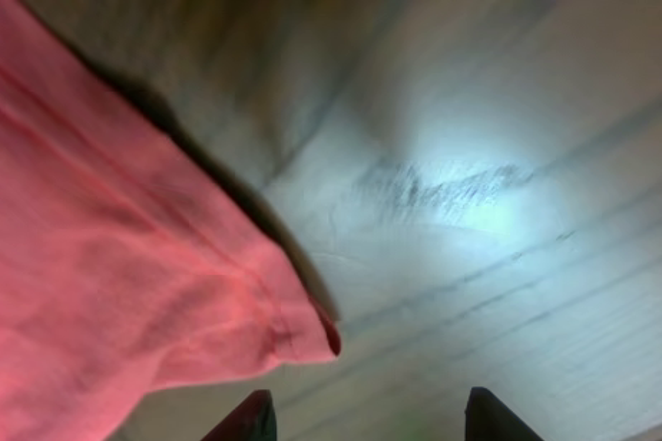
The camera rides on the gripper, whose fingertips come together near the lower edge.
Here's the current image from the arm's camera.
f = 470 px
I'm trying to aim at the red cloth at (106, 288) — tell me the sideways and up/down shift. Measure in centimetres. Format: JSON Use signs: + is left and down.
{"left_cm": 7.8, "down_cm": -0.5}
if the hand moves 10 cm straight ahead, does it still fall short of the red cloth
Format: JSON
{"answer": false}
